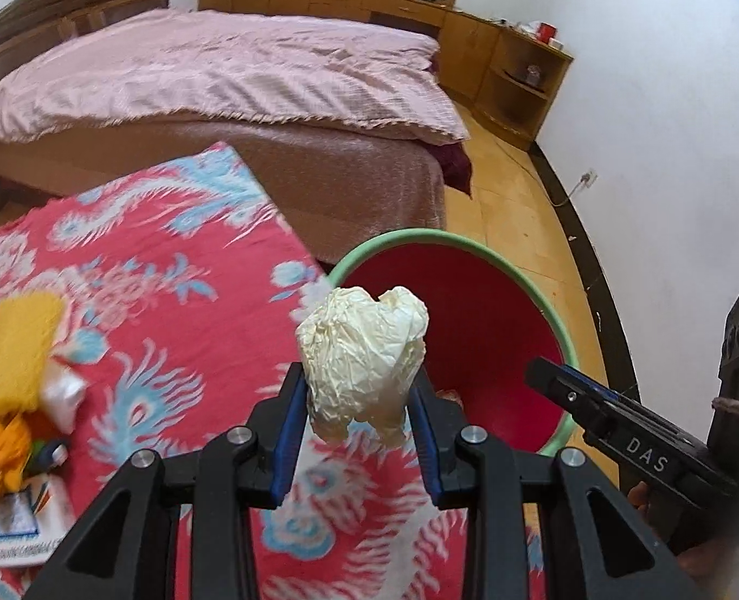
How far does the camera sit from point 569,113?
around 148.5 cm
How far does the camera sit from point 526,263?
around 121.1 cm
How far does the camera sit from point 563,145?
around 155.3 cm
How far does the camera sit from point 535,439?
around 25.8 cm
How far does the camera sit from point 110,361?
around 16.3 cm
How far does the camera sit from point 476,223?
around 129.2 cm
